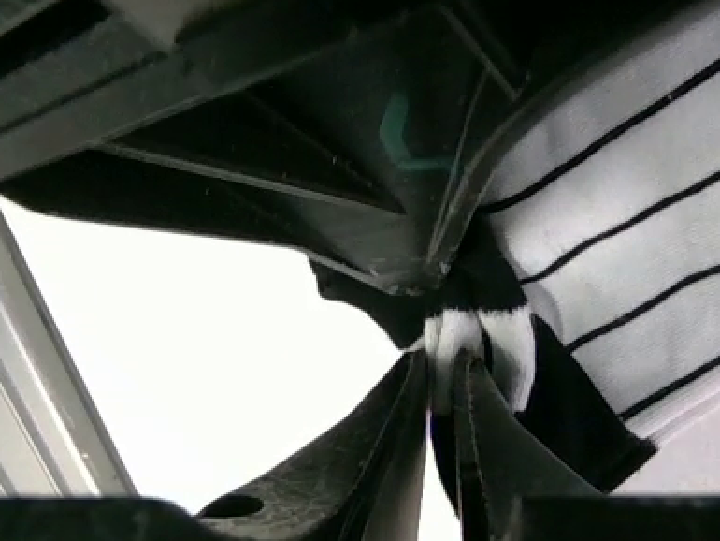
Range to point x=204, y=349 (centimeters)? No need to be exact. I'd say 20 centimeters.
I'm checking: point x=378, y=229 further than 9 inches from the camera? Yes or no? No.
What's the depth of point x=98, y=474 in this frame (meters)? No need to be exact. Approximately 0.25 meters.
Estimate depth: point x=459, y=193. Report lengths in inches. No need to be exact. That's 4 inches.
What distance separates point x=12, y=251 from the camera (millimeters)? Depth: 216 millimeters.
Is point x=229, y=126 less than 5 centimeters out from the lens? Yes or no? No.
